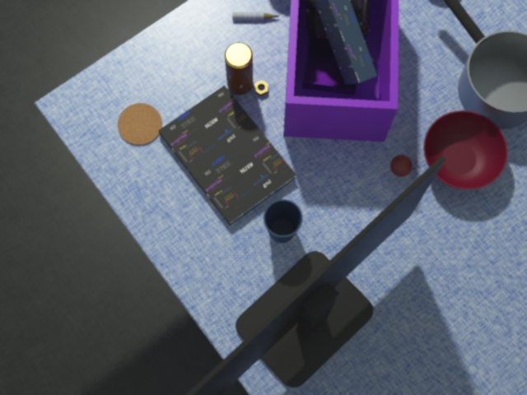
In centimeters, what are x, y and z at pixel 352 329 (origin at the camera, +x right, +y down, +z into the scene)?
(16.3, 24.3, 159.5)

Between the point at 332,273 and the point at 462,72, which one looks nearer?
the point at 332,273

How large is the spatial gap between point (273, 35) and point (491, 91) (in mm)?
453

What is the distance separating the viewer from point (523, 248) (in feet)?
5.413

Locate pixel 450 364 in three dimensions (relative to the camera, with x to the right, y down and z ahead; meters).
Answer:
(0.343, 0.305, 1.588)

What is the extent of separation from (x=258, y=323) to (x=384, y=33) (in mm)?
616

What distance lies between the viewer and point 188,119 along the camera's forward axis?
5.578ft

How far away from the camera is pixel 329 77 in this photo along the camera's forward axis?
1.744m

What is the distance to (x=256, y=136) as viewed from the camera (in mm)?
1691

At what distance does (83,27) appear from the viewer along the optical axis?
8.573 ft

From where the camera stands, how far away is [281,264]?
5.381ft

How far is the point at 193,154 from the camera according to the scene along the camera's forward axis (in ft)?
5.510

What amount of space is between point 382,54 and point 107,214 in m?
1.052

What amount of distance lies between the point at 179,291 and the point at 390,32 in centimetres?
62.1

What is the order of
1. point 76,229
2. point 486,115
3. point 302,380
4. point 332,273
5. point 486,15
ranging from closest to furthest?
point 332,273
point 302,380
point 486,115
point 486,15
point 76,229

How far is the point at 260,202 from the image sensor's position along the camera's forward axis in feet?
5.488

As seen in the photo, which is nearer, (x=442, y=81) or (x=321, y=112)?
(x=321, y=112)

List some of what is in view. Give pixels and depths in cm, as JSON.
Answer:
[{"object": "ball", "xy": [401, 165], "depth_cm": 165.3}, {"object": "cup", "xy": [282, 220], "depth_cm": 166.1}]
